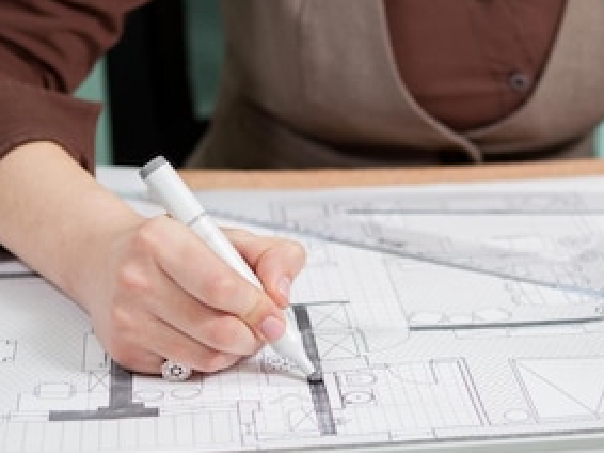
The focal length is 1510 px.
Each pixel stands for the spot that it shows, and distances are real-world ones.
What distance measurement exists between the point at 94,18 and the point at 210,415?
0.45 metres

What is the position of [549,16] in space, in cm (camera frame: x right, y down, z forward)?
(20, -17, 119)

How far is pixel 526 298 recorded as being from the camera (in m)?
0.88

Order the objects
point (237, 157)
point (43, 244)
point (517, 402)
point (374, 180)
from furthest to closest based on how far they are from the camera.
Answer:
1. point (237, 157)
2. point (374, 180)
3. point (43, 244)
4. point (517, 402)

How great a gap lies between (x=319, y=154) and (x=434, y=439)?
562mm

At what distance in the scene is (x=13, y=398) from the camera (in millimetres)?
760

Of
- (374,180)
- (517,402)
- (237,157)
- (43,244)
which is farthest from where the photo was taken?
(237,157)

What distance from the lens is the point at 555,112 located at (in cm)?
120

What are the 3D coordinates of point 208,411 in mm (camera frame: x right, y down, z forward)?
(-46, 91, 747)

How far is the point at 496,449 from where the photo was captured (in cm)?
70

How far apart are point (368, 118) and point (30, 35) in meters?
0.27

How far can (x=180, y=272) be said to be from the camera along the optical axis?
775mm

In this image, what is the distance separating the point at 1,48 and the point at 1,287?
21cm

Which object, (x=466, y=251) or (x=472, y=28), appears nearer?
(x=466, y=251)

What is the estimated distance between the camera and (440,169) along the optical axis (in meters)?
1.10

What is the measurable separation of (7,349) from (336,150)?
0.48m

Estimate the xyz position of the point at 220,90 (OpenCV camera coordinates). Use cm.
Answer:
(-7, -12, 137)

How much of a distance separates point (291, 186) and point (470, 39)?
0.21 meters

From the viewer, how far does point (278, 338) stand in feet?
2.52

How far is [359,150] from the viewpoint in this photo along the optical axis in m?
1.23

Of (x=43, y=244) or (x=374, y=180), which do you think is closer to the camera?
(x=43, y=244)

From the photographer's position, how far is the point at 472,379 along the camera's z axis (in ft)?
2.54

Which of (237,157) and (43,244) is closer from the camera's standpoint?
(43,244)
